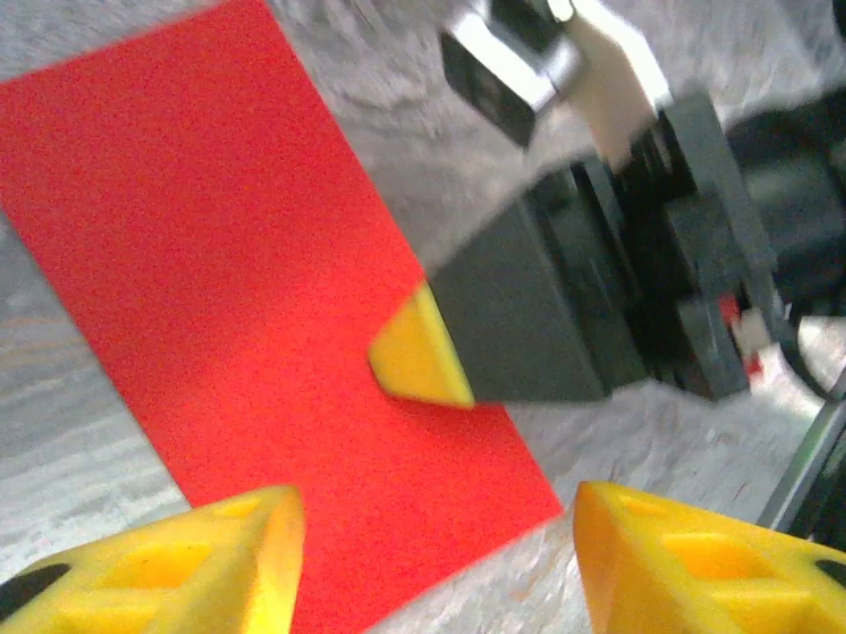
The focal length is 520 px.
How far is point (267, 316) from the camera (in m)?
0.174
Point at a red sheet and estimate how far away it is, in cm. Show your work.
Location: (192, 201)
Opposite edges: (102, 52), (421, 591)
Span in the image = √((421 − 102)² + (591 − 52)²) = 626 px
Physical span ≈ 20.7 cm
Depth = focal length × physical span / span in the image = 520 × 20.7 / 626 = 17.2 cm
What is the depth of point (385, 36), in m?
0.224
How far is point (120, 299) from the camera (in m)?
0.158
